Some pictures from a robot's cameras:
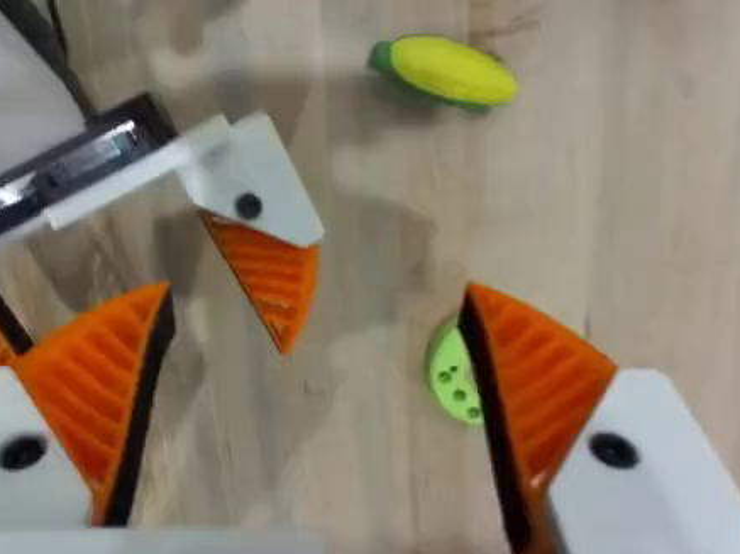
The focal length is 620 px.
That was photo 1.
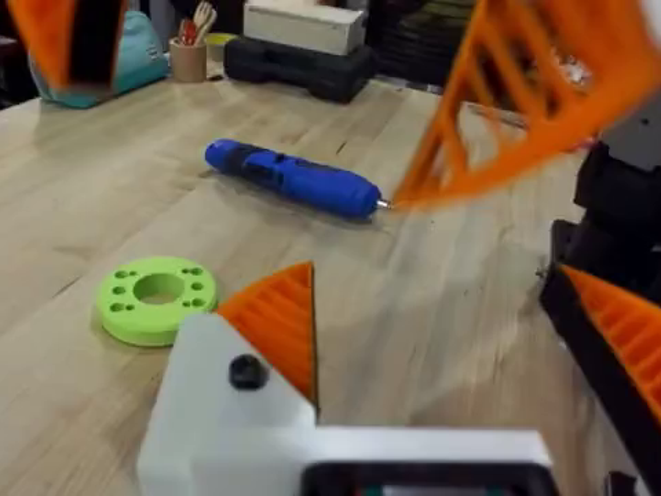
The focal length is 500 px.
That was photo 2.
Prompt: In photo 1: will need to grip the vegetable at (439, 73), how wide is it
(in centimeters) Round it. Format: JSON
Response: {"result_cm": 3}

